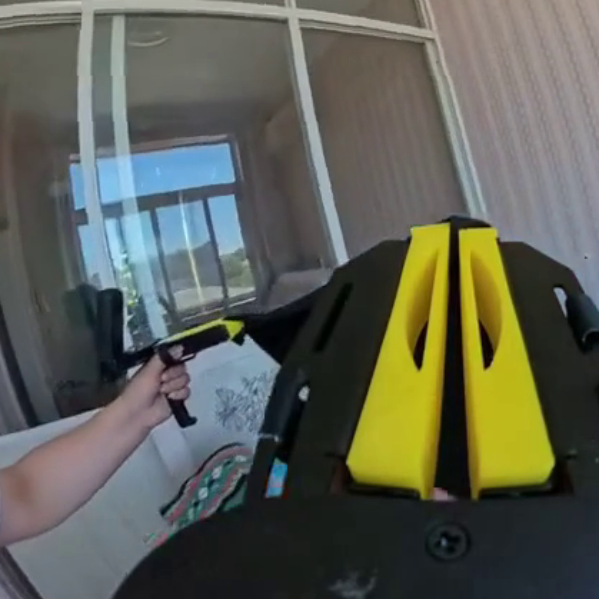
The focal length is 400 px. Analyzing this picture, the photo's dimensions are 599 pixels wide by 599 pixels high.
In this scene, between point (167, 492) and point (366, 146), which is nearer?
point (167, 492)

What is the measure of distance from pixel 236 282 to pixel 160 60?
99.0 centimetres

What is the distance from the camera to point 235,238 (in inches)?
68.70

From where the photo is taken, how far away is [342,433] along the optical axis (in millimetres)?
70

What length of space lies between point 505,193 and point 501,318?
226.6 cm

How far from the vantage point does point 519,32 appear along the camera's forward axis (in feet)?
4.99

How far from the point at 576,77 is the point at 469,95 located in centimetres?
71.1

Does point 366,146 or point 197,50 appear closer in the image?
point 197,50

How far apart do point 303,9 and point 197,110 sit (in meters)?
0.80

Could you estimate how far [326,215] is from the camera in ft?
5.85

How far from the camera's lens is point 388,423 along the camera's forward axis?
0.226 feet

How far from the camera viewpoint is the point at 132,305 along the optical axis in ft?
5.01

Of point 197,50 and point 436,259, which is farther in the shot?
point 197,50

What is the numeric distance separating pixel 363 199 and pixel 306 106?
54.7 cm

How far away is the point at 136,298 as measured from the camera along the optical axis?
5.052 ft

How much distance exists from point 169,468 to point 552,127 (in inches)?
87.73

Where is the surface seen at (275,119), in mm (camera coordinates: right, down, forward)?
(-149, -804, 1760)

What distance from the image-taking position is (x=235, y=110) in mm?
1695

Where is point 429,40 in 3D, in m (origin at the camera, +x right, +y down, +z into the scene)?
(0.691, -1.557, 2.002)

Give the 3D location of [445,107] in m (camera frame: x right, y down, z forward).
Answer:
(0.815, -1.138, 2.087)

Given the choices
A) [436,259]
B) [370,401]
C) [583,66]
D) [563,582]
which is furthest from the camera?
[583,66]

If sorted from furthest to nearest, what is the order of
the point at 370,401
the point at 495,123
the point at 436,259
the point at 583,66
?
the point at 495,123 > the point at 583,66 > the point at 436,259 > the point at 370,401

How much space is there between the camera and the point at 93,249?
4.772ft
